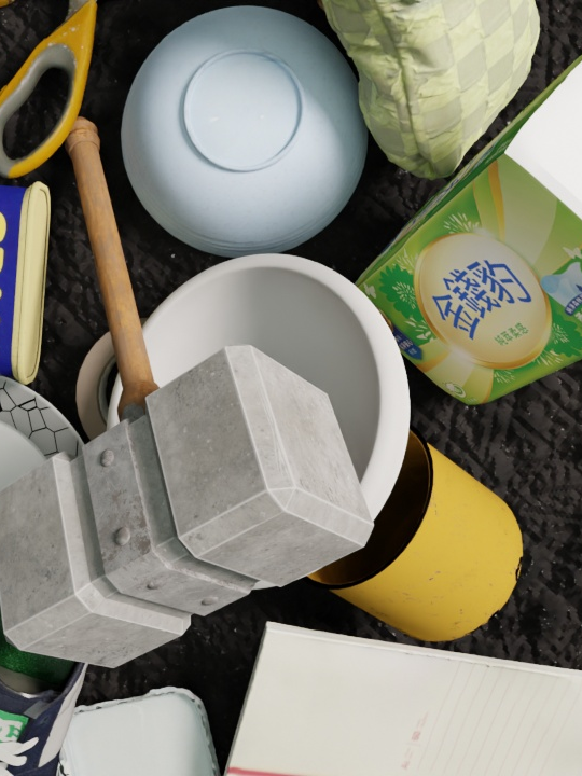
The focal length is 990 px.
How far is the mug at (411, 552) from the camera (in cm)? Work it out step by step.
Opposite edges: (480, 482), (381, 621)
True size ≈ 9.6 cm
Apparent size = sqrt((480 - 381)^2 + (621 - 482)^2) = 171 px
Distance = focal length * true size / apparent size = 990 * 9.6 / 171 = 55.6 cm
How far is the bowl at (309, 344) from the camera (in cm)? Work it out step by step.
Opposite edges: (151, 314), (400, 472)
True size ≈ 15.9 cm
Apparent size = sqrt((400 - 151)^2 + (472 - 314)^2) = 295 px
Distance = focal length * true size / apparent size = 990 * 15.9 / 295 = 53.4 cm
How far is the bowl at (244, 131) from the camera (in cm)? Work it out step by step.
Opposite edges: (239, 6), (239, 256)
True size ≈ 14.5 cm
Apparent size = 256 - 6 = 250 px
Distance = focal length * true size / apparent size = 990 * 14.5 / 250 = 57.4 cm
